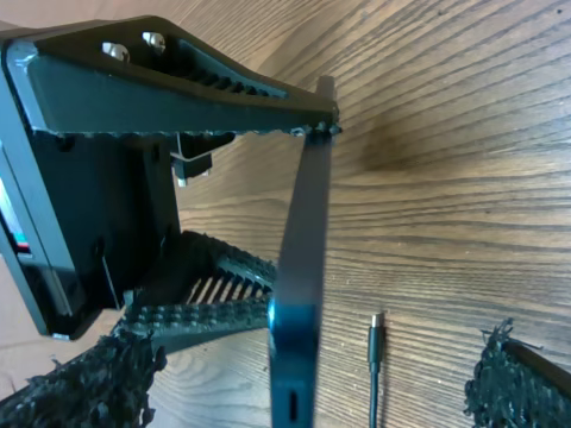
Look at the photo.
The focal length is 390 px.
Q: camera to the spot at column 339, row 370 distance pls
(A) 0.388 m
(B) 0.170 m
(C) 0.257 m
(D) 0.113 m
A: C
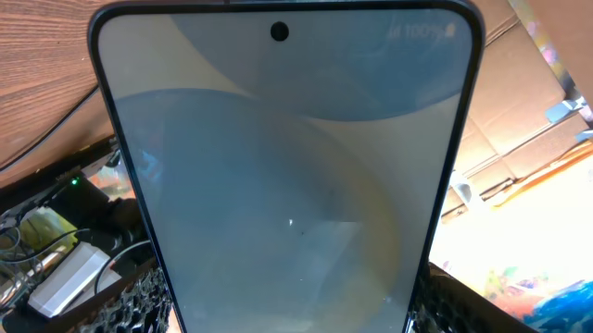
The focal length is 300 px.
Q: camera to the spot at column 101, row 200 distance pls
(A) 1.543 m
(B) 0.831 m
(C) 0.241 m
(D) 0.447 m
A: D
